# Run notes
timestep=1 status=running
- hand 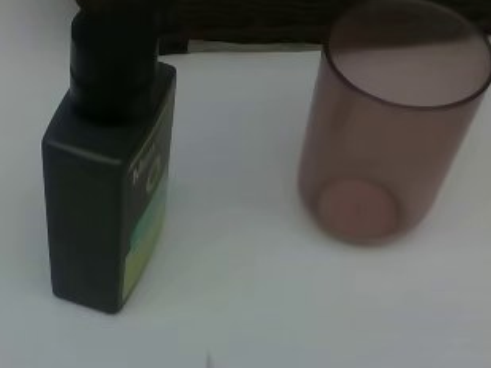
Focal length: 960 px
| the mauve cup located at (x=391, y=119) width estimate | 6.3 centimetres. |
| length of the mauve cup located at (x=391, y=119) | 11.1 centimetres. |
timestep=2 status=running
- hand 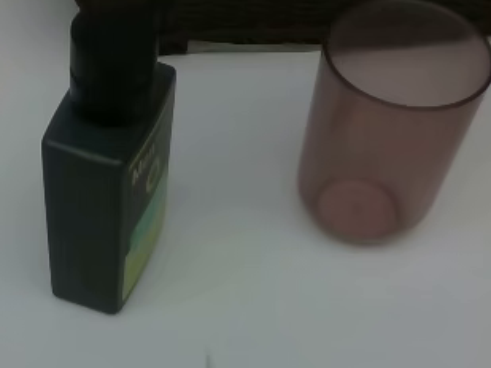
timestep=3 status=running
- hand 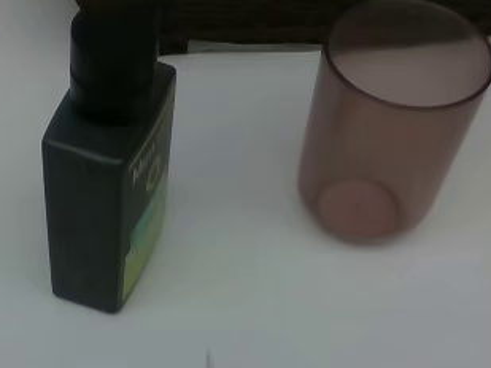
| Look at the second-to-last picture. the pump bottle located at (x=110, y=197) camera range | 35.4 centimetres. |
